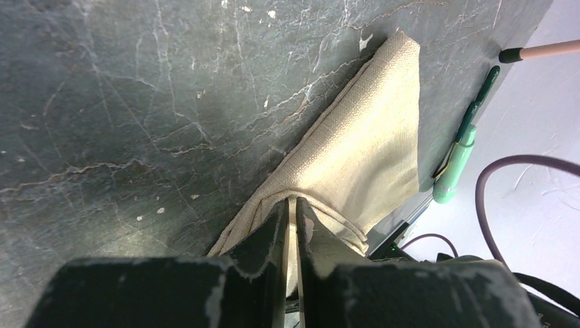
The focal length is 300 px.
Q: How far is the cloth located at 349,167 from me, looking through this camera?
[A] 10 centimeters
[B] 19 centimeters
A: B
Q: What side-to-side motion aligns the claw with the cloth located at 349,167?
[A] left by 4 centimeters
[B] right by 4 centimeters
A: B
